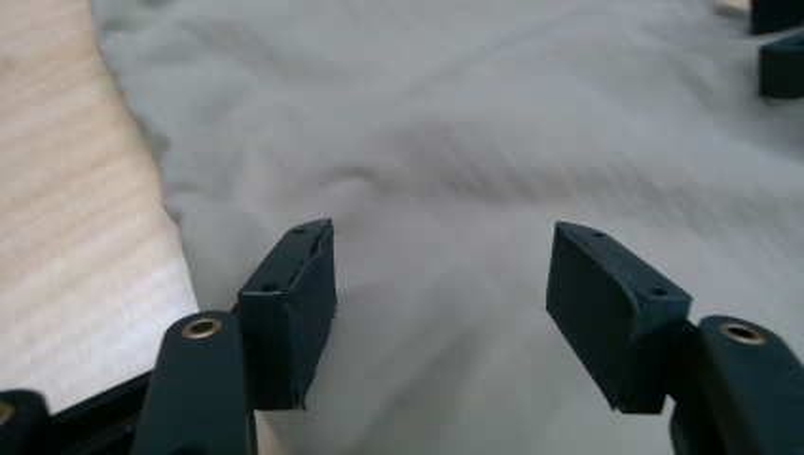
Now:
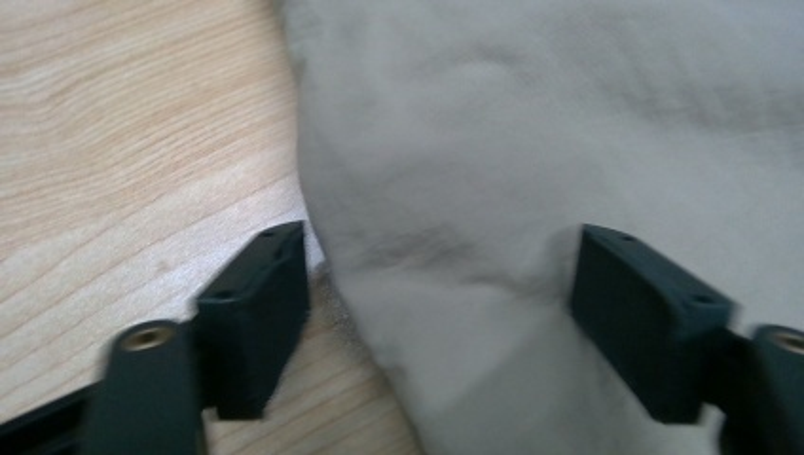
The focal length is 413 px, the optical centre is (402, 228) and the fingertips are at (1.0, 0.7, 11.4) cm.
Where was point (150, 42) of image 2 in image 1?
[8, 134]
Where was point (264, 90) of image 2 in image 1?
[123, 170]
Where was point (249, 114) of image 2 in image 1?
[110, 194]
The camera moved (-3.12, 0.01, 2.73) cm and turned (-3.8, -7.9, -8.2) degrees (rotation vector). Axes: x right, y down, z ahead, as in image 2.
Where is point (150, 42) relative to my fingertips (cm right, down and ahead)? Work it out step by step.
In image 1: (8, 134)
Lens distortion: small
Corrected for the turn = (8, 134) rotated by (3.8, 7.9, 8.2) degrees = (115, 70)
Disparity in x = 115 - 150 = -35 px
Pixels from centre = 115 - 402 = -287 px
Depth = (focal length * move right - pixels from centre * move ahead) / disparity = (413 * (-3.12) - (-287) * 2.73) / (-35) = (-1288.56 - (-783.51)) / (-35) = -505.05 / (-35) = 14.4 cm
Right of the camera = (x - centre x) * depth / focal length = (150 - 402) * 14.4 / 413 = -8.8 cm
Down from the camera = (y - centre y) * depth / focal length = (42 - 228) * 14.4 / 413 = -6.5 cm
From the fingertips = (right, down, depth) - fingertips = (-8.8, -6.5, 14.4) - (1.0, 0.7, 11.4) = (-9.8, -7.2, 3.0) cm
Between the fingers? no
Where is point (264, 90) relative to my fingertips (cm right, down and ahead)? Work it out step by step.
In image 1: (123, 170)
Lens distortion: small
Corrected for the turn = (123, 170) rotated by (3.8, 7.9, 8.2) degrees = (208, 114)
Disparity in x = 208 - 264 = -56 px
Pixels from centre = 208 - 402 = -194 px
Depth = (focal length * move right - pixels from centre * move ahead) / disparity = (413 * (-3.12) - (-194) * 2.73) / (-56) = (-1288.56 - (-529.62)) / (-56) = -758.94 / (-56) = 13.6 cm
Right of the camera = (x - centre x) * depth / focal length = (264 - 402) * 13.6 / 413 = -4.5 cm
Down from the camera = (y - centre y) * depth / focal length = (90 - 228) * 13.6 / 413 = -4.5 cm
From the fingertips = (right, down, depth) - fingertips = (-4.5, -4.5, 13.6) - (1.0, 0.7, 11.4) = (-5.5, -5.2, 2.2) cm
Between the fingers? no
